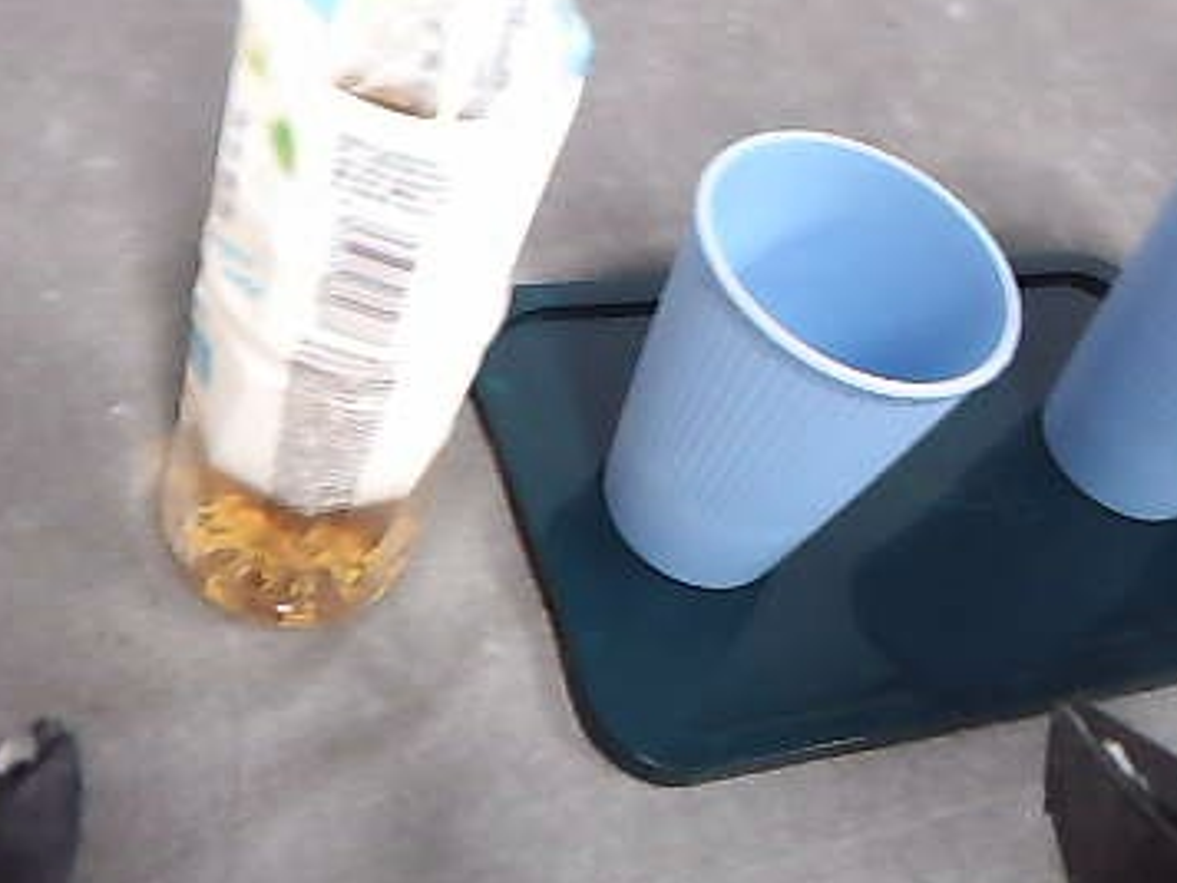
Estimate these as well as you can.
<question>Give the horizontal direction the blue cup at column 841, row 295 has to move in to be centred in the image.
A: right
B: left</question>
<answer>B</answer>
<question>At a 16 cm opening, is the blue cup too wide for the gripper fingers?
A: Yes
B: No</question>
<answer>B</answer>
<question>To sit in the horizontal centre of the image, should the tray at column 973, row 593 move right or left?
A: left
B: right</question>
<answer>A</answer>
<question>vertically in the picture, does the blue cup go down or up to reach the tray at column 973, row 593?
A: up
B: down</question>
<answer>B</answer>
